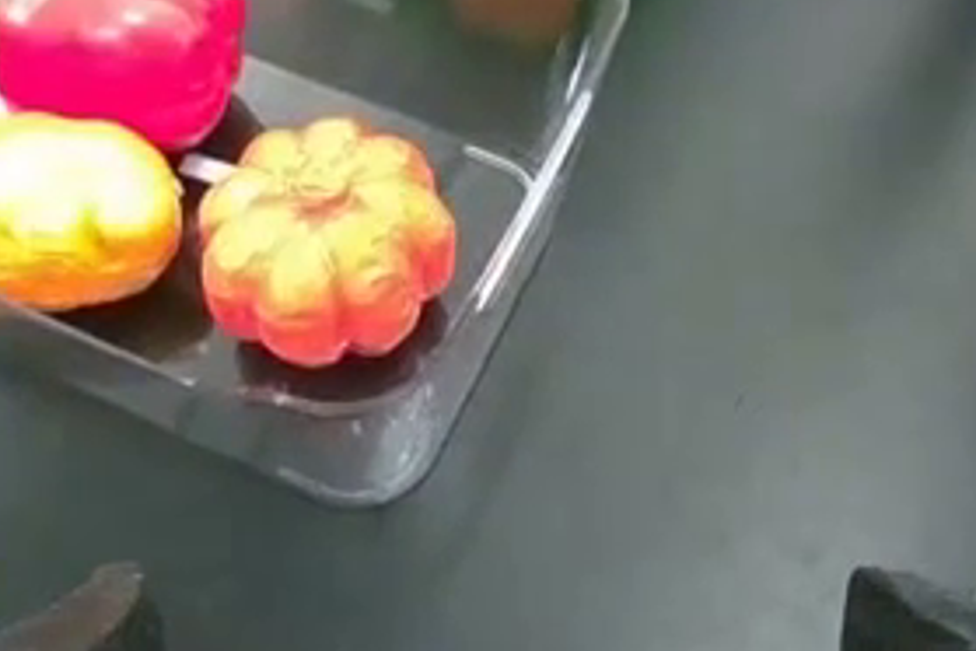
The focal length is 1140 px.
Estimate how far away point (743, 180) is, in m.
0.416
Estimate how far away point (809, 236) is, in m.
0.406
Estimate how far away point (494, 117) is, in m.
0.425
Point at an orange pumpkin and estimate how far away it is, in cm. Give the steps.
Pixel: (323, 225)
Opposite edges: (203, 266), (450, 217)
Size in the image = √((450 - 203)² + (266 - 217)²) = 252 px
True size ≈ 7.8 cm
Depth = focal length · true size / size in the image = 1140 · 7.8 / 252 = 35.3 cm
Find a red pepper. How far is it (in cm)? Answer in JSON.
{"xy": [113, 36], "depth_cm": 36.6}
